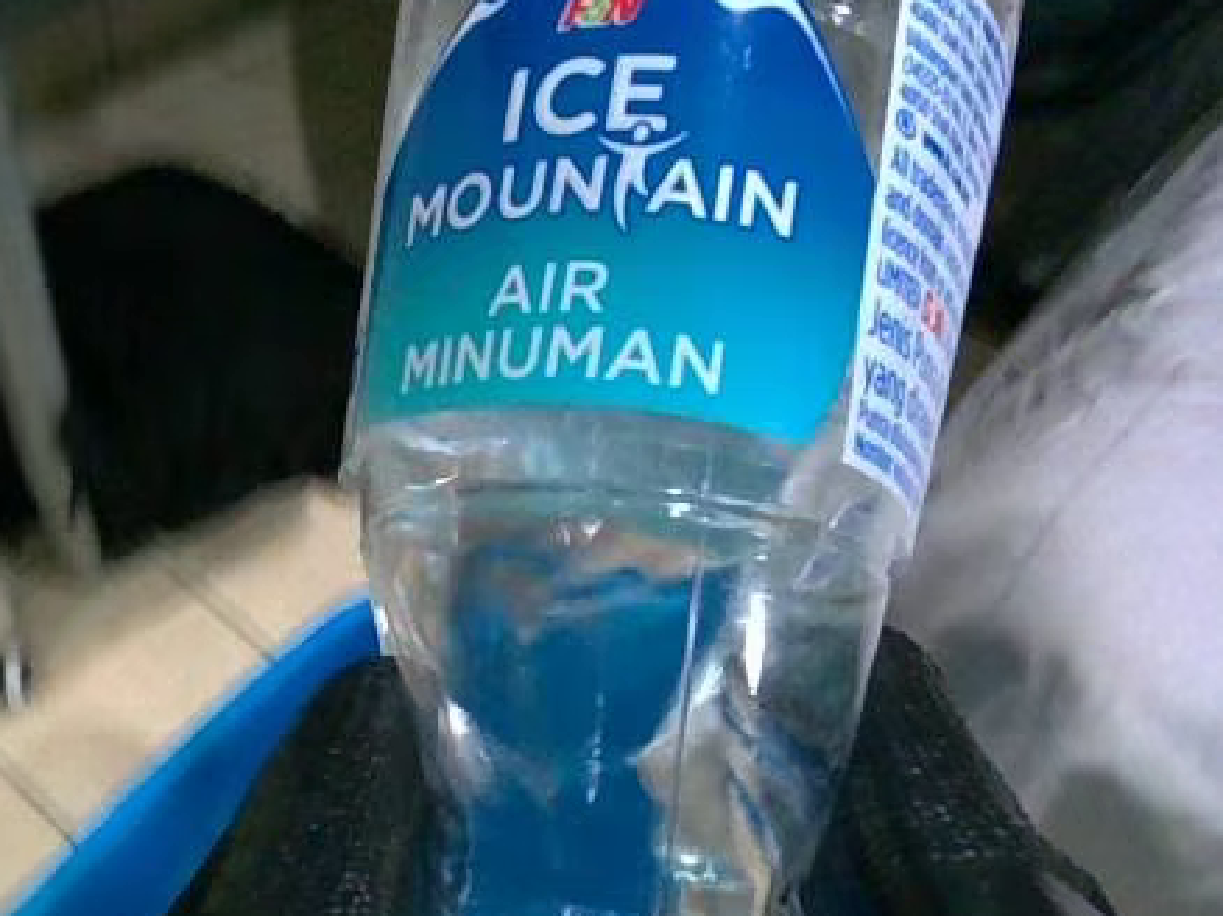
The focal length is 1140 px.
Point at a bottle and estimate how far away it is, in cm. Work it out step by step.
Position in the image: (685, 180)
Edge pixels: (366, 556), (881, 618)
Apparent size = √((881 − 366)² + (618 − 556)²) = 519 px
Physical size ≈ 3.6 cm
Depth = focal length × physical size / apparent size = 1140 × 3.6 / 519 = 7.9 cm
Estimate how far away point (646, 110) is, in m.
0.07
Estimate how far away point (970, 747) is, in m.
0.07
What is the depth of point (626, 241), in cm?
7.3
